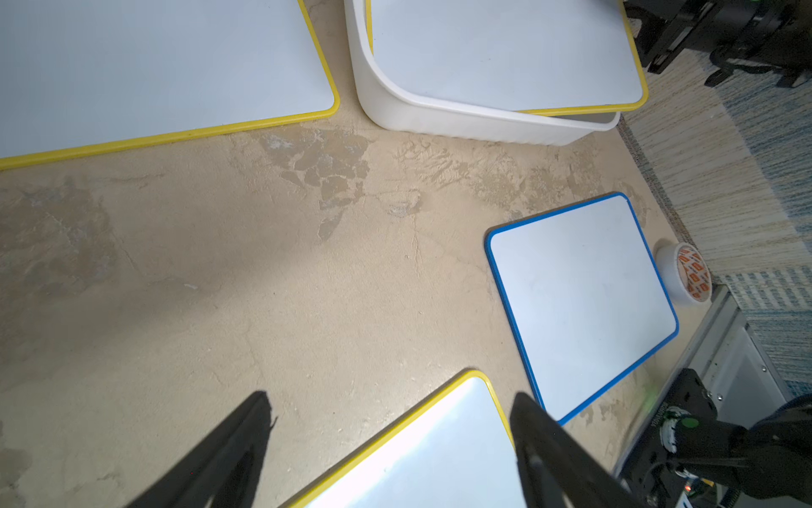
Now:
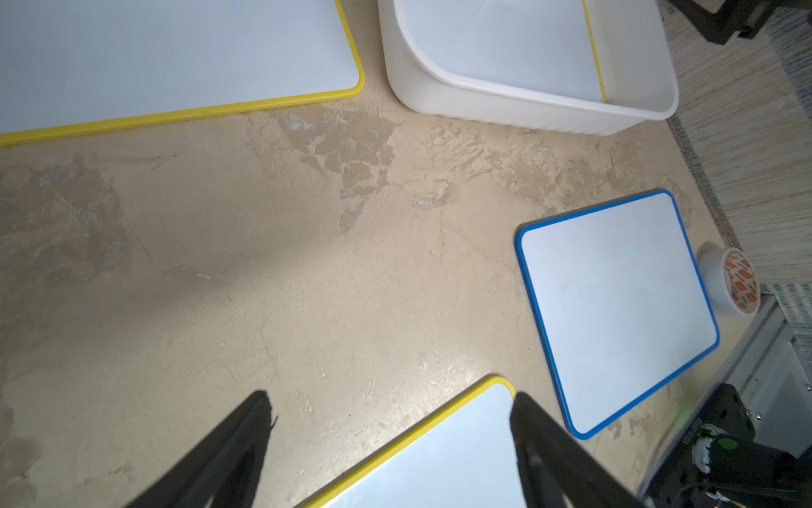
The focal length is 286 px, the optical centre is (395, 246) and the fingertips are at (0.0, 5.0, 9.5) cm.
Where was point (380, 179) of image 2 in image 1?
[356, 190]
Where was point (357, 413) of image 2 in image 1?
[341, 410]
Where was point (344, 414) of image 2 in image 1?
[328, 412]
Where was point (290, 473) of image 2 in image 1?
[277, 471]
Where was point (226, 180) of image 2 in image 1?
[210, 196]
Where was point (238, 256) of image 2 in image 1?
[223, 266]
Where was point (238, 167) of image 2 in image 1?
[222, 184]
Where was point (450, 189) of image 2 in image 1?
[422, 197]
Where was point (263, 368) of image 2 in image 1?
[249, 371]
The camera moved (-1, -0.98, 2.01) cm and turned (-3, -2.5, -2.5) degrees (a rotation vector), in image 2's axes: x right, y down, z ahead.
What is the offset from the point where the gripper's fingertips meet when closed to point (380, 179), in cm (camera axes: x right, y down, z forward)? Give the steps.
Match in image 1: (356, 190)
Lens distortion: small
With the camera's turn undone = (356, 190) rotated by (3, 2.5, 2.5) degrees = (371, 173)
Shift in x = 371 - 380 = -9 px, too small to triangulate
Depth by eye: about 26.3 cm
Right of the camera: about -1.4 cm
Down from the camera: about -5.8 cm
From the fingertips = (right, down, depth) - fingertips = (-1.4, -5.8, 26.3) - (0.0, 5.0, 9.5) = (-1.4, -10.8, 16.8) cm
Between the fingers? no
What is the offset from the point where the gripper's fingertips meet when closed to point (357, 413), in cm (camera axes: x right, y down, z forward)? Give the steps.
Match in image 1: (341, 410)
Lens distortion: small
With the camera's turn undone = (341, 410) rotated by (3, 2.5, 2.5) degrees = (349, 387)
Shift in y = 387 - 413 = -26 px
Pixels from centre = 387 - 246 = 141 px
Depth = (focal length * move down - pixels from centre * move ahead) / shift = (286 * (-0.98) - 141 * 2.01) / (-26) = (-280.28 - 283.41) / (-26) = -563.69 / (-26) = 21.7 cm
Right of the camera: about -2.9 cm
Down from the camera: about 11.9 cm
From the fingertips = (right, down, depth) - fingertips = (-2.9, 11.9, 21.7) - (0.0, 5.0, 9.5) = (-2.9, 6.9, 12.2) cm
Between the fingers? no
